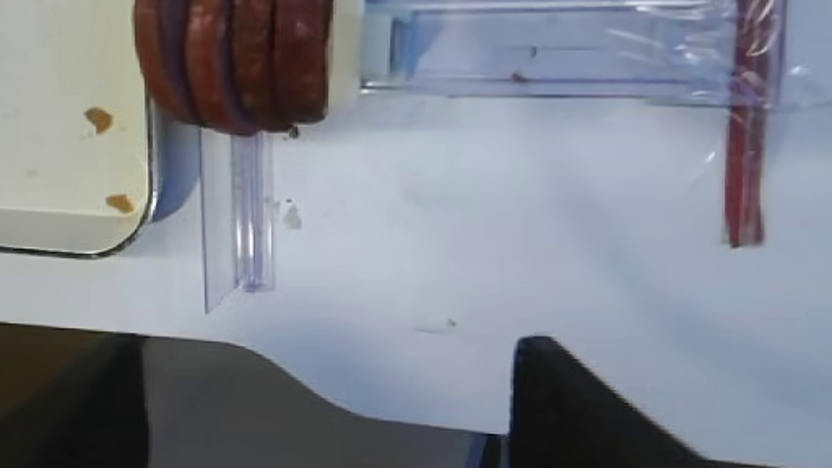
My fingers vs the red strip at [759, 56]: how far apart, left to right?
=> 133 mm to the right.
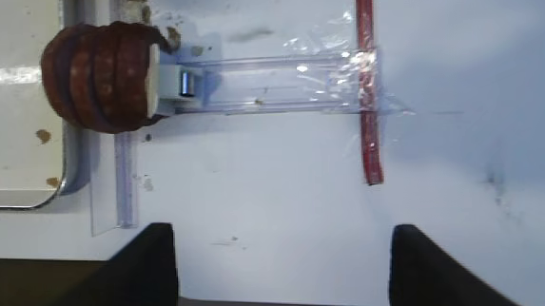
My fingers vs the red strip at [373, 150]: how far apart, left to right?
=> 56 mm to the right.
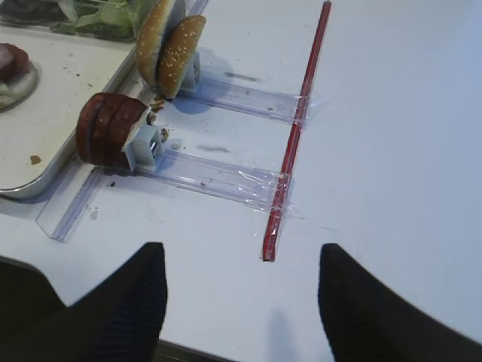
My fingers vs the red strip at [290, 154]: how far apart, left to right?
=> 48 mm to the right.
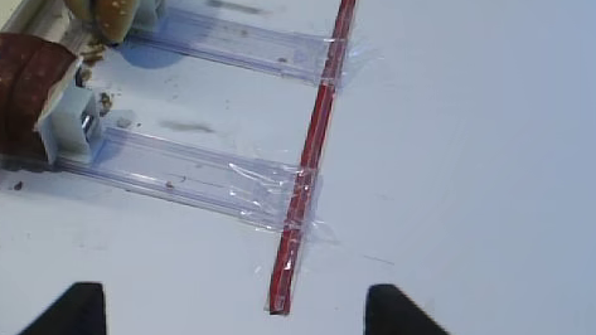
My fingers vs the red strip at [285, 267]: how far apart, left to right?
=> 26 mm to the right.
